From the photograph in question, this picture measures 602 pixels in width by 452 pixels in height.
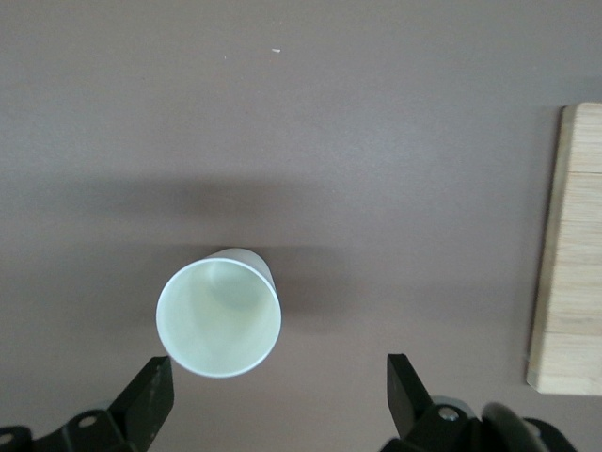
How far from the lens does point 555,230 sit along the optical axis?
0.946 ft

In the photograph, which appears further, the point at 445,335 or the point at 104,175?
the point at 445,335

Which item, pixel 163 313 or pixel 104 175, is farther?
pixel 104 175

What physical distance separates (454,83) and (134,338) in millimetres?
331

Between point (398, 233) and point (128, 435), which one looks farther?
point (398, 233)

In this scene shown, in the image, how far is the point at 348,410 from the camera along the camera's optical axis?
31.3 centimetres

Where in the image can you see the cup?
(218, 319)

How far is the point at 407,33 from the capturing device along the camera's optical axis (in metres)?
0.275

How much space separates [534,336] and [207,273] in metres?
0.278

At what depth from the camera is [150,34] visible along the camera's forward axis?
272 mm

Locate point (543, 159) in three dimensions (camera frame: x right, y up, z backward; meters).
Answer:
(0.192, 0.054, -0.289)

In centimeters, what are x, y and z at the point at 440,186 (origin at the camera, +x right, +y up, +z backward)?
(11.0, 3.2, -29.0)

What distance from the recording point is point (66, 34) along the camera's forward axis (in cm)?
27.1

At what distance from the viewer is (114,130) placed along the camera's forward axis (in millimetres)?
281

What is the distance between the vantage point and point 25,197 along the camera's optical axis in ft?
0.939

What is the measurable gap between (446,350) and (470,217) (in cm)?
11.4

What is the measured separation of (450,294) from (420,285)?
26 millimetres

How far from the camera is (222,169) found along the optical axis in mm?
286
